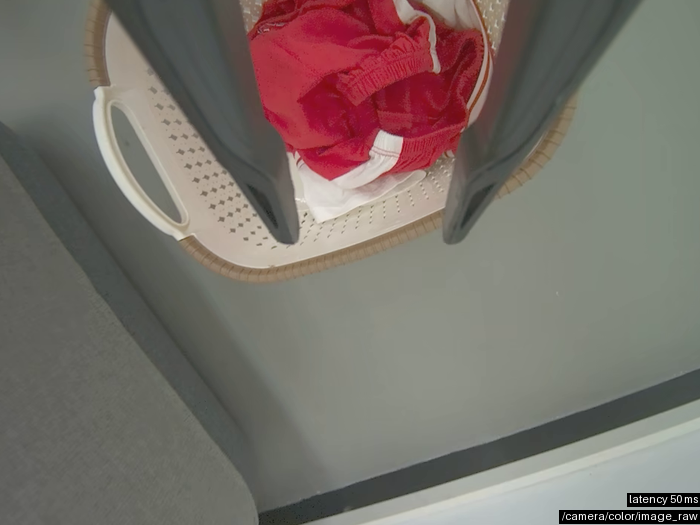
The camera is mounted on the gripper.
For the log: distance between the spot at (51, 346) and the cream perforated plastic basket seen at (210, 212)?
roughly 163mm
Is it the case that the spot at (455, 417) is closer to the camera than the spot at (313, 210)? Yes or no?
no
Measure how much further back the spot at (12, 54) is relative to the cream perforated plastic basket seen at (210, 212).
roughly 111mm
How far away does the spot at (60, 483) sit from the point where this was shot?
roughly 266mm
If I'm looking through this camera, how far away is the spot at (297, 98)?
roughly 272mm
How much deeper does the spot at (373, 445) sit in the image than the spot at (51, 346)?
roughly 214mm
